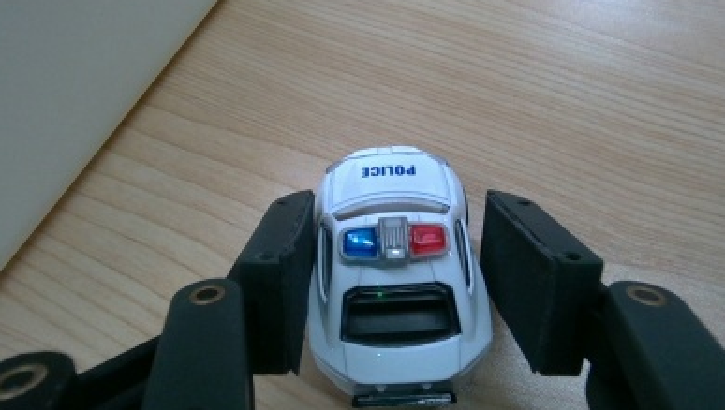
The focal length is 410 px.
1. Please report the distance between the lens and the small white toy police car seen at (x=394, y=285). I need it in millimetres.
73 millimetres
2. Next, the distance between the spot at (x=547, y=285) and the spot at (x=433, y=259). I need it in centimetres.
2.0 centimetres
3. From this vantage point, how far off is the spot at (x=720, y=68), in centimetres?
13.5 centimetres
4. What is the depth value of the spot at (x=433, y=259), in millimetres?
75 millimetres
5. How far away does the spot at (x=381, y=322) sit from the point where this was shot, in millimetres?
73 millimetres
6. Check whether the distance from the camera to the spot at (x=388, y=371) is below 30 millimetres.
No
